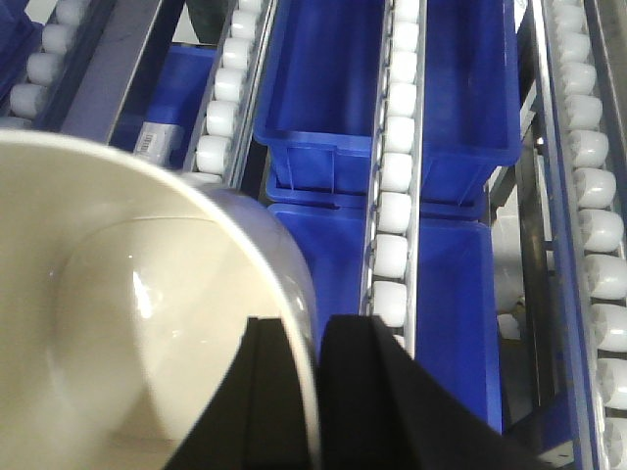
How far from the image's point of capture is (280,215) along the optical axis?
781 mm

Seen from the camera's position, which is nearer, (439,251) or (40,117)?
(40,117)

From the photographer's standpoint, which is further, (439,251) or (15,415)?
(439,251)

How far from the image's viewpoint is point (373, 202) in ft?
1.235

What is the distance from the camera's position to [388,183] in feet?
1.234

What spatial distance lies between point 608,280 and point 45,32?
50.6cm

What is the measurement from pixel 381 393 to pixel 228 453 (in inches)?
1.14

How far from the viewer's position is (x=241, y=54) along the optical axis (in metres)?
0.429

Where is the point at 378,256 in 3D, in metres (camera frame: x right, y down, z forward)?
(0.048, 0.026, 0.353)

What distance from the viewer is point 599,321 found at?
1.067 ft

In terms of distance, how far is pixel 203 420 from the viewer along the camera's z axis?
78 millimetres

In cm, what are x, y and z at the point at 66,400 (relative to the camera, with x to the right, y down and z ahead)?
(-8.0, 5.9, 16.0)

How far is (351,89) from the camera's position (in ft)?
2.700

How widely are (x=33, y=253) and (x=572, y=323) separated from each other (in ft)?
1.090

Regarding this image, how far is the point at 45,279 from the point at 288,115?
652 millimetres

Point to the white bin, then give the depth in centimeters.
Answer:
(127,313), 16.9 centimeters

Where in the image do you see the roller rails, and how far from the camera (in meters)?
(392, 166), 0.378 meters

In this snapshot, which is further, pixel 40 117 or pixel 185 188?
pixel 40 117

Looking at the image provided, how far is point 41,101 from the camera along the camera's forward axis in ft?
1.401
